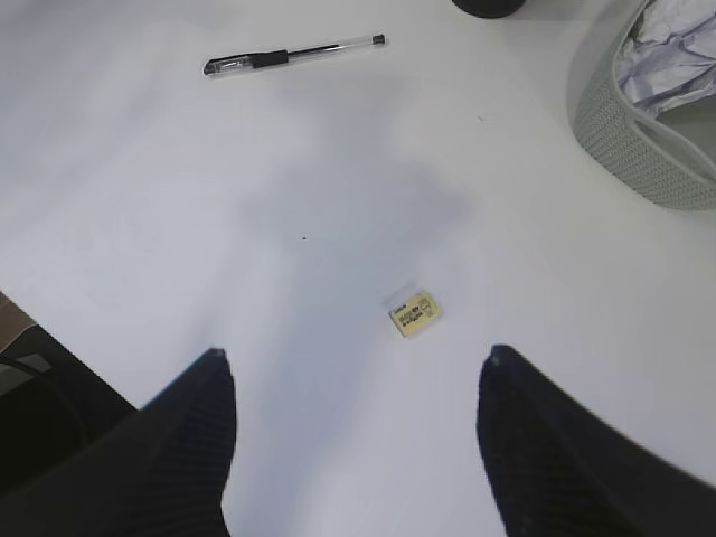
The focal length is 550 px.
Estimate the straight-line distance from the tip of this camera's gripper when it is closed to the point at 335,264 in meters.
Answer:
0.303

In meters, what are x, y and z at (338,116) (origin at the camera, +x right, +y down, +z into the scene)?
(-0.018, -0.106, 0.450)

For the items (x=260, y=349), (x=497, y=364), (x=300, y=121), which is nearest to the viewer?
(x=497, y=364)

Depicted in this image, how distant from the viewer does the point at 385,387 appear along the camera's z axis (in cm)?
40.7

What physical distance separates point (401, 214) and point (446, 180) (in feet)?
0.156

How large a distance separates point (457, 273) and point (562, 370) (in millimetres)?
107

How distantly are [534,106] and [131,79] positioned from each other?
0.332 meters

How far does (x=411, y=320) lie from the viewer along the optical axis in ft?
1.339

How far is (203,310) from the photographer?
410 mm

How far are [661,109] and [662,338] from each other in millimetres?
181

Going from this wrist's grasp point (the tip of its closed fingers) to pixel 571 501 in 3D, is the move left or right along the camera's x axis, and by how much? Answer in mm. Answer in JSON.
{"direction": "right", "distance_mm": 30}

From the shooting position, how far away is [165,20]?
0.458m

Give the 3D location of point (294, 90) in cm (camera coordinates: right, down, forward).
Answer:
(-5.4, -12.9, 45.3)

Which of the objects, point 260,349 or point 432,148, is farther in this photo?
point 432,148

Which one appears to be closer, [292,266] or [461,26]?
[292,266]

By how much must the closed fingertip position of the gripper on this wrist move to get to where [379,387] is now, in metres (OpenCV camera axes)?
(0.016, 0.079, 0.285)

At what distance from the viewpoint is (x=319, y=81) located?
45.6cm

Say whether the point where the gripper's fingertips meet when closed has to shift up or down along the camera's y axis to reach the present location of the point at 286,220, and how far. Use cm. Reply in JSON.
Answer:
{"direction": "up", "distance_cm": 4.6}

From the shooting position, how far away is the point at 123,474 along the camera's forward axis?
7.2cm

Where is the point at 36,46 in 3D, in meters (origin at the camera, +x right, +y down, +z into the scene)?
(-0.261, -0.161, 0.445)

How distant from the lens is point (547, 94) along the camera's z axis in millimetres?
468

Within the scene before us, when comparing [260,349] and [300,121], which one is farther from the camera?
[300,121]

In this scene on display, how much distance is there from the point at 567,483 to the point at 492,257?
0.366 meters

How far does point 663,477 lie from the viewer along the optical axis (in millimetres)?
71

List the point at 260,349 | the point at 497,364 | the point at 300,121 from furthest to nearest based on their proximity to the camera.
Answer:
the point at 300,121, the point at 260,349, the point at 497,364

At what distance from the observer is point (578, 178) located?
0.453m

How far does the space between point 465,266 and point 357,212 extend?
0.314 ft
